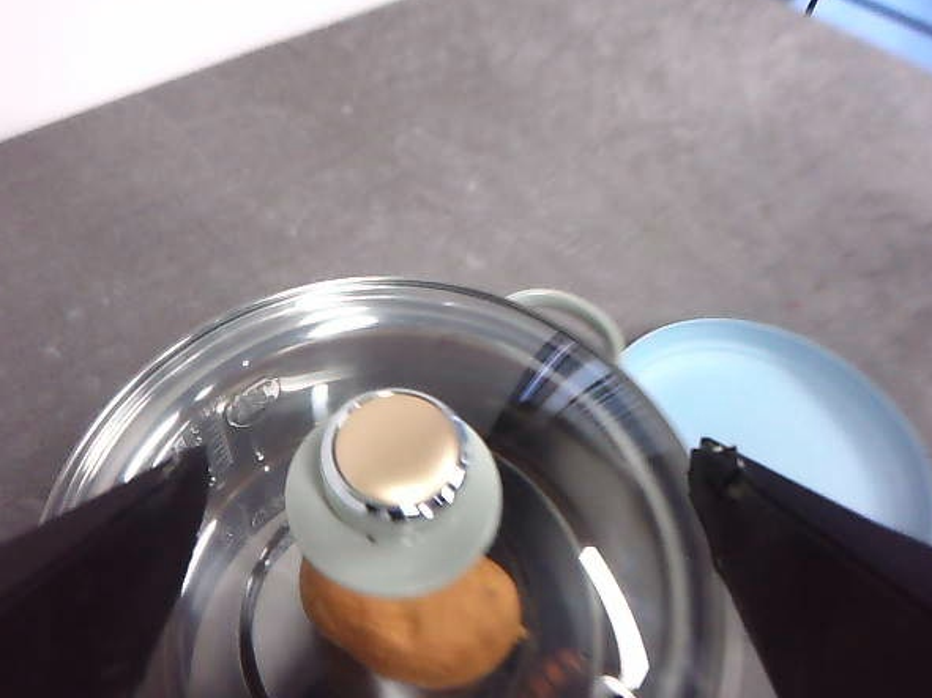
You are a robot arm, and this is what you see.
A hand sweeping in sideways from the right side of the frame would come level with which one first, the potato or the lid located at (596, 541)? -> the lid
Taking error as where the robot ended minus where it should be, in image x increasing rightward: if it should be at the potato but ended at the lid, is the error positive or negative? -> positive
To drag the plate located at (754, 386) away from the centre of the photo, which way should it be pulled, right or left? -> right
